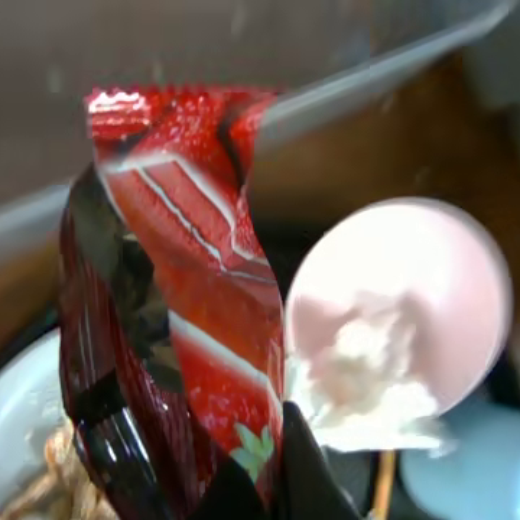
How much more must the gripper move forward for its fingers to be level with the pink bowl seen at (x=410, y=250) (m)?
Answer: Still 0.179 meters.
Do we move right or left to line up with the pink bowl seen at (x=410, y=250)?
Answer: right
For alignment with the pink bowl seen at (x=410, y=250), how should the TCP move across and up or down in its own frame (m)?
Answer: Move 0.078 meters right and 0.043 meters down.
